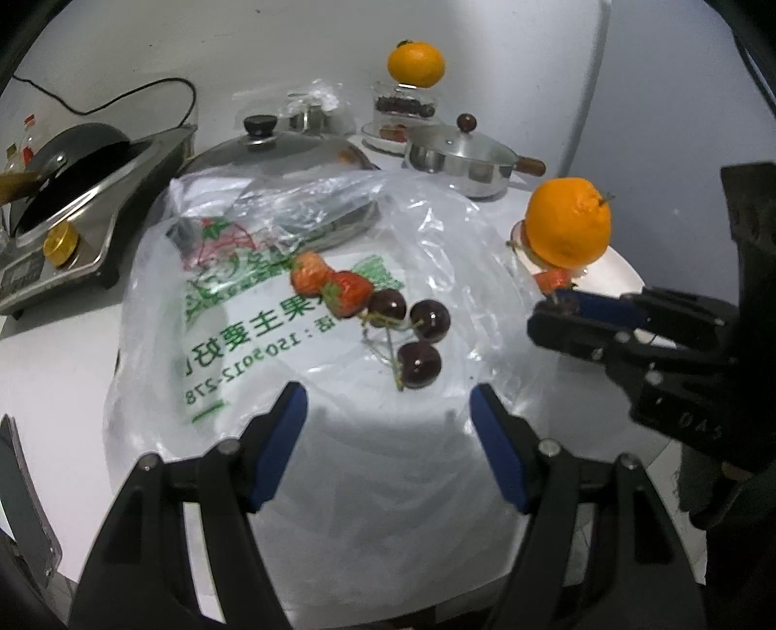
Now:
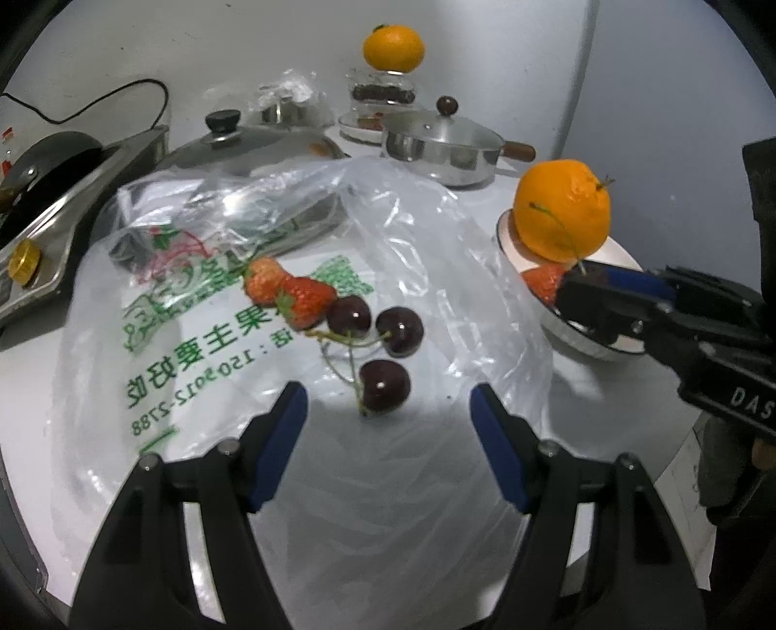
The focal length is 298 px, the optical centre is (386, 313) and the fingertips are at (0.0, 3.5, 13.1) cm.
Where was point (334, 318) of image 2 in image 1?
[374, 307]
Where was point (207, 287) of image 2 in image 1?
[250, 277]
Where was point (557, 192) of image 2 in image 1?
[563, 206]
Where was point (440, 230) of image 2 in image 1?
[466, 236]
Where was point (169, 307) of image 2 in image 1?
[215, 293]
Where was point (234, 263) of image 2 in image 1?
[278, 257]
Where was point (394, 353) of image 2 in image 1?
[425, 338]
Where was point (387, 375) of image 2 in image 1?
[423, 354]
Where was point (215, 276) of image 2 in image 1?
[260, 267]
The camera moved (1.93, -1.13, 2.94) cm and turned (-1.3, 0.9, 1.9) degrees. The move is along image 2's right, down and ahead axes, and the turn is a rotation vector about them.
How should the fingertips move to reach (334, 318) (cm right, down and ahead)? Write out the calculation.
In image 1: (374, 307)
Lens distortion: small
Corrected for the turn = (374, 307) rotated by (1.3, -0.9, -1.9) degrees = (369, 301)
Parallax in x = 369 - 334 = 35 px
Pixels from centre = 369 - 386 = -17 px
Depth = (focal length * move right - pixels from centre * move ahead) / parallax = (298 * 1.93 - (-17) * 2.94) / 35 = (575.14 - (-49.98)) / 35 = 625.12 / 35 = 17.9 cm
Right of the camera = (x - centre x) * depth / focal length = (334 - 386) * 17.9 / 298 = -3.1 cm
Down from the camera = (y - centre y) * depth / focal length = (318 - 313) * 17.9 / 298 = 0.3 cm
Offset = (right, down, depth) - fingertips = (-3.1, 0.3, 17.9) - (0.0, 3.5, 13.1) = (-3.1, -3.2, 4.8) cm
Would the fingertips close on that exact spot? no
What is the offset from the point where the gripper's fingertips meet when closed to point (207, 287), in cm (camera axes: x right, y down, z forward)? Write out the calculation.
In image 1: (250, 277)
Lens distortion: too large to triangulate
Estimated depth ~ 19.6 cm
Right of the camera ~ -13.6 cm
Down from the camera ~ -2.0 cm
Offset = (right, down, depth) - fingertips = (-13.6, -2.0, 19.6) - (0.0, 3.5, 13.1) = (-13.6, -5.5, 6.5) cm
Would the fingertips close on that exact spot? no
